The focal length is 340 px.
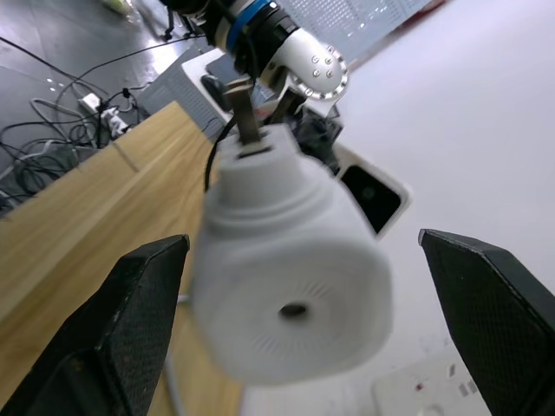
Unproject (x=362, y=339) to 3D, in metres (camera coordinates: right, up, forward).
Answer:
(0.027, -0.041, 0.107)

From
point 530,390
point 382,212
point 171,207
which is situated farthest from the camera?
point 171,207

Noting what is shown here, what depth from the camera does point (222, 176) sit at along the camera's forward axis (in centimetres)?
9.5

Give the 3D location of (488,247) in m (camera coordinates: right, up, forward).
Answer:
(0.050, -0.009, 0.078)

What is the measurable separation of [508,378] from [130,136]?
463 mm

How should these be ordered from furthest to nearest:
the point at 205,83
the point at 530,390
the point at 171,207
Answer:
the point at 205,83 > the point at 171,207 > the point at 530,390

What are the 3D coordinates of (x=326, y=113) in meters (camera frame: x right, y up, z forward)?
(0.041, 0.079, 0.276)

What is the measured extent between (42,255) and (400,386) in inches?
12.66

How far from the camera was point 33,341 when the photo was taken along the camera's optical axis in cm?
23.4

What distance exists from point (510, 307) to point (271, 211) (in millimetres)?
57

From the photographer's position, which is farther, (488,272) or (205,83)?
(205,83)

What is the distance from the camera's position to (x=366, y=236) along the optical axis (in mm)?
92

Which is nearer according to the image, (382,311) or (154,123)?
(382,311)

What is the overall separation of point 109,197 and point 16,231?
105 millimetres

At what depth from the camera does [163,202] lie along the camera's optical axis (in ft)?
1.412

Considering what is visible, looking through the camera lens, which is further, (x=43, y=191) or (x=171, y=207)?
(x=171, y=207)

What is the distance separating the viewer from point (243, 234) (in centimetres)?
9.1

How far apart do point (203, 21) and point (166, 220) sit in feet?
0.745

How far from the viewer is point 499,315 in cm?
6.9

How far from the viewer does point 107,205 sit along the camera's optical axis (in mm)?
350

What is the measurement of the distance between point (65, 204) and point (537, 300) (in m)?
0.346

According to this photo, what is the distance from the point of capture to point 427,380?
0.850 feet

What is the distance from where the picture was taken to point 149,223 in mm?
390
